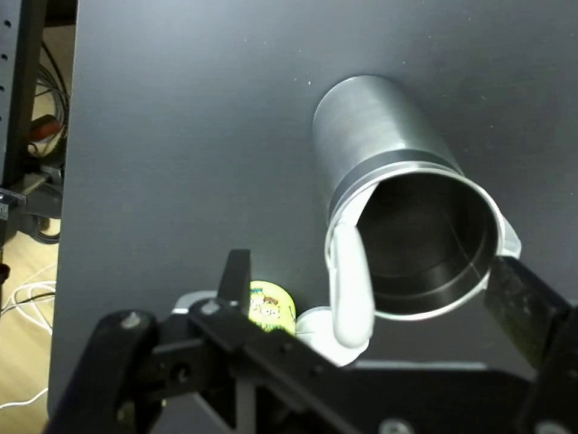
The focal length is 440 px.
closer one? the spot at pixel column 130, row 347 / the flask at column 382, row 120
The spot at pixel column 130, row 347
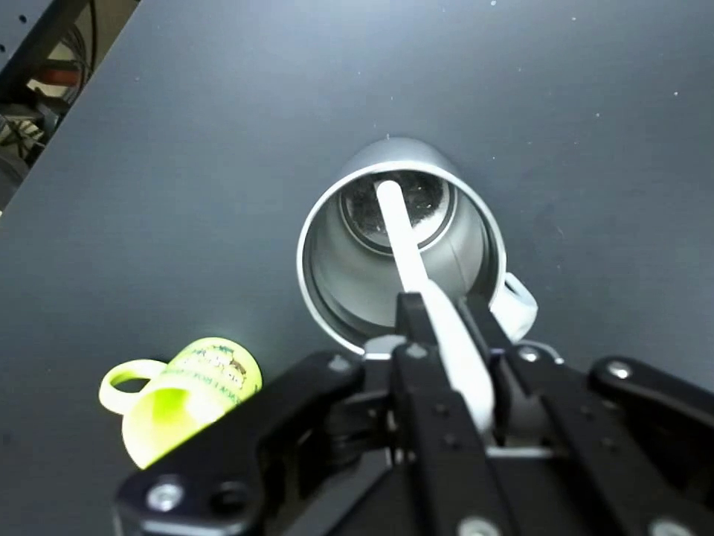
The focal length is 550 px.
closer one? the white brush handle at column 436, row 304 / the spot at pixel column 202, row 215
The white brush handle at column 436, row 304
